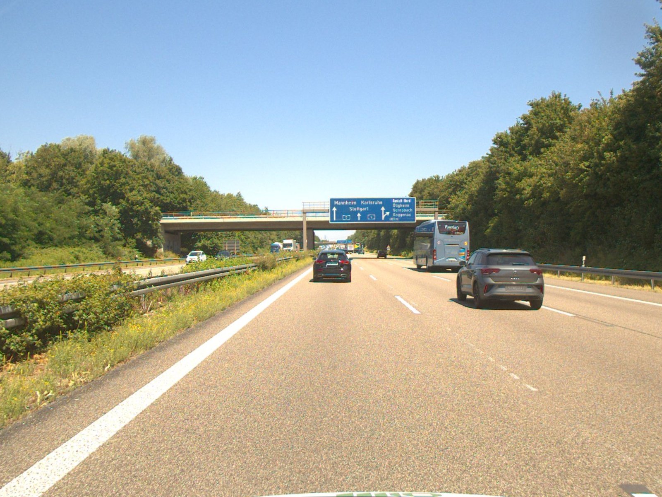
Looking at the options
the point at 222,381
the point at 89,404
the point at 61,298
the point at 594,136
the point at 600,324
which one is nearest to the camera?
the point at 89,404

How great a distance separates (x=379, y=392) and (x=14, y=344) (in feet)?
17.0

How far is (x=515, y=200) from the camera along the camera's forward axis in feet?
207

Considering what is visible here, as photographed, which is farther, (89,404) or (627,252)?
(627,252)

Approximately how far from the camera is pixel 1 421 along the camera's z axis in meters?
6.07

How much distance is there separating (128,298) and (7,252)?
66635mm

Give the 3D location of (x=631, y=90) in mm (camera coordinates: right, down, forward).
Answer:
(18726, -9379, 41001)

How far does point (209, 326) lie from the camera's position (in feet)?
44.0

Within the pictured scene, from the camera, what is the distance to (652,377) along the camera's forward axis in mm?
8150

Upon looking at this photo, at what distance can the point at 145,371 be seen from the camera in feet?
27.8

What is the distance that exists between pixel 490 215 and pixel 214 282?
2367 inches

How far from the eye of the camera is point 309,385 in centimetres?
760

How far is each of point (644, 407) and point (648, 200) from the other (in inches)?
1353

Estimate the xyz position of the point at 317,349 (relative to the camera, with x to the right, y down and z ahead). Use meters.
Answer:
(-0.20, 1.48, 10.30)

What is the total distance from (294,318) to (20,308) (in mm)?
6577

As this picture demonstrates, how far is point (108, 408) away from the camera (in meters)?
6.46

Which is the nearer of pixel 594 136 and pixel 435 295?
pixel 435 295

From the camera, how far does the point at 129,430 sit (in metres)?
5.70

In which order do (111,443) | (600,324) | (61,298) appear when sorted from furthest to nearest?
(600,324), (61,298), (111,443)

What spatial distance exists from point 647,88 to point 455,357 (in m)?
35.6

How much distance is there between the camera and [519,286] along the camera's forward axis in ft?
51.9

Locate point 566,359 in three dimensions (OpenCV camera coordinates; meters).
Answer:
(3.39, 1.52, 9.51)

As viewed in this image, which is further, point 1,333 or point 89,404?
point 1,333
